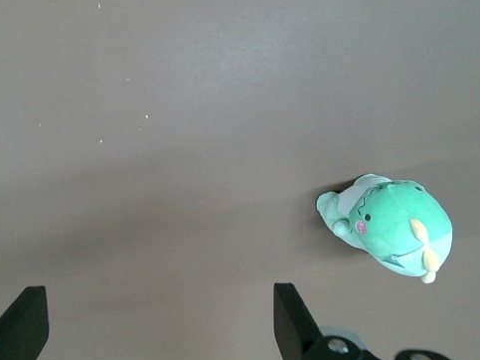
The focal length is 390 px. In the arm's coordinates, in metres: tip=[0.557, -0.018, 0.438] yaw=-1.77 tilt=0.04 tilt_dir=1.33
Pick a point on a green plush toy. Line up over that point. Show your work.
Green plush toy: pixel (390, 219)
Spot straight below the gripper: (187, 157)
Gap right in the picture ~ 0.231 m
Gap up in the picture ~ -0.050 m
Picture right, in the arm's axes = (cos(yaw), sin(yaw)) = (cos(-1.77), sin(-1.77)) = (-0.198, -0.980)
Picture up, in the arm's axes = (-sin(yaw), cos(yaw)) = (0.980, -0.198)
Move = gap right * picture right + gap up * picture up = 0.231 * (-0.198, -0.980) + (-0.050) * (0.980, -0.198) = (-0.095, -0.216) m
Target = tip + move = (0.557, -0.018) + (-0.095, -0.216) = (0.462, -0.234) m
Length of the move = sqrt((-0.095)**2 + (-0.216)**2) = 0.236 m
Lined up before the move (within 0.02 m)? 0.236 >= 0.02, so no
